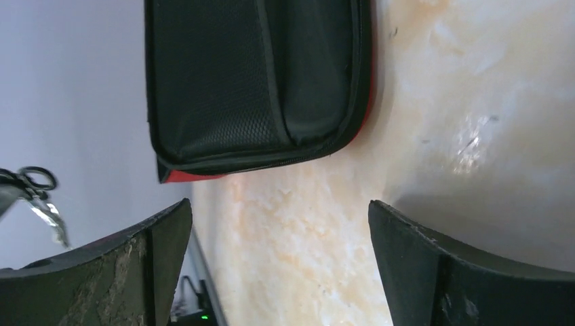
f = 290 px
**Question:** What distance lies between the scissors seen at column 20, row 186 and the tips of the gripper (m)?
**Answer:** I'd put it at 0.336 m.

